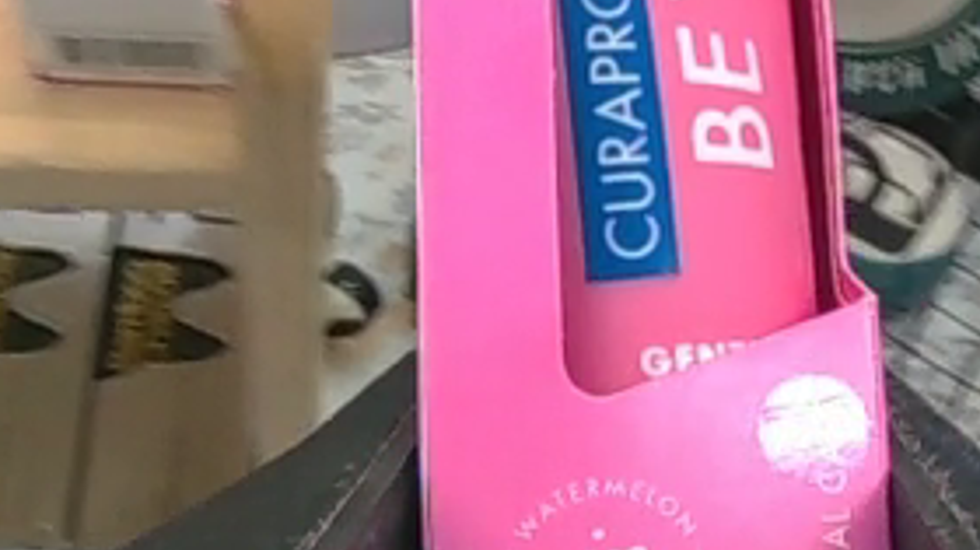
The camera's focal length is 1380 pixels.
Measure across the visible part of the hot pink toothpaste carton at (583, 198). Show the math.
Actual span: about 3.7 cm
Endpoints: (420, 206), (839, 188)
Span in the image = sqrt((839 - 420)^2 + (206 - 188)^2) = 419 px
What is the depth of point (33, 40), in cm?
24.2
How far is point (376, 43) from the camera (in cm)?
83.3
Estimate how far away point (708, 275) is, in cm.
11.6
